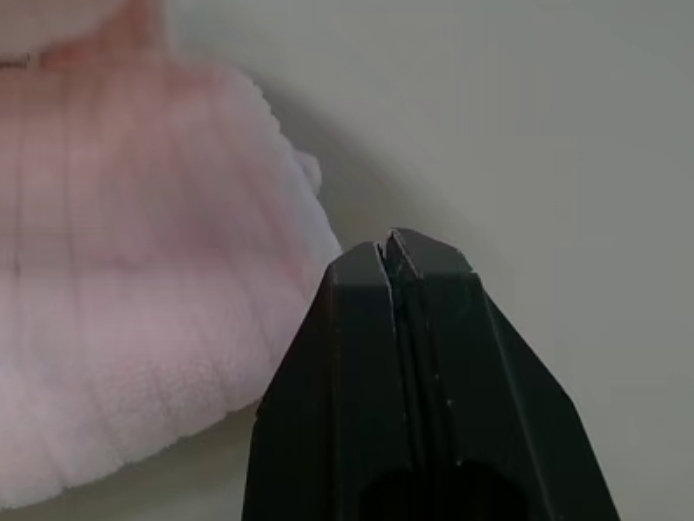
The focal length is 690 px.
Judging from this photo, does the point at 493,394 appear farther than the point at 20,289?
No

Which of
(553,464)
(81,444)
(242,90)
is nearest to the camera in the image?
(553,464)

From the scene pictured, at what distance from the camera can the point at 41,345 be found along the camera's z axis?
13.8cm

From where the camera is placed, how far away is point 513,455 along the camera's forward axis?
0.200 feet

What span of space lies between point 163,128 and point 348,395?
13.7 cm

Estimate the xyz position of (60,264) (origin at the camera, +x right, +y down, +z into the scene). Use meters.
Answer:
(-0.064, 0.001, 0.153)

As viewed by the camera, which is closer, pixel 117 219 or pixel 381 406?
pixel 381 406

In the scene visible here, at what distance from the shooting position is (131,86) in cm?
18.8

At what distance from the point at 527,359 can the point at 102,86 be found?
6.18 inches

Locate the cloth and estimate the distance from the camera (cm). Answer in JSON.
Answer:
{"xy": [70, 327], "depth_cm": 14.1}

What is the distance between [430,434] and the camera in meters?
0.06

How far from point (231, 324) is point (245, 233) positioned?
0.087 ft

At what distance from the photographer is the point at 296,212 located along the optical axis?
16.7 centimetres

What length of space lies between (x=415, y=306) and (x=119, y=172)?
12.4cm

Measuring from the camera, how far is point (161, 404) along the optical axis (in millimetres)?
136

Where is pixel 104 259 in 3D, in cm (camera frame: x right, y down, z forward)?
(-5.5, 0.0, 15.5)

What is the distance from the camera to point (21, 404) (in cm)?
13.1

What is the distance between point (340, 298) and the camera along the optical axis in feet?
0.24
